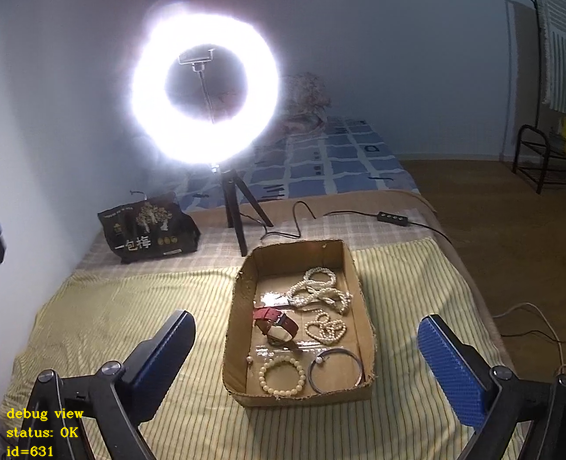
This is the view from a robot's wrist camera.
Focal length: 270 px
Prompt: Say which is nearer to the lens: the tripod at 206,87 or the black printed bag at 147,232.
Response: the tripod

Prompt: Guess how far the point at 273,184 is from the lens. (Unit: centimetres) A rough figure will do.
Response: around 88 centimeters

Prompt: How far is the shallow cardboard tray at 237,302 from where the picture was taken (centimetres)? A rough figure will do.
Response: around 38 centimeters

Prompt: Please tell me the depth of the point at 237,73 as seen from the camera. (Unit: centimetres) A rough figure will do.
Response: around 41 centimeters

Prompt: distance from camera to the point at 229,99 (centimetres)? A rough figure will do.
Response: around 44 centimeters

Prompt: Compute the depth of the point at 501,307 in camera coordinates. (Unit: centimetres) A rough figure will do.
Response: around 66 centimeters

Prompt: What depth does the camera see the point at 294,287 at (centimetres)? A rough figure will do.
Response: around 44 centimeters

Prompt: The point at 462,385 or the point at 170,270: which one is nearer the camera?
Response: the point at 462,385

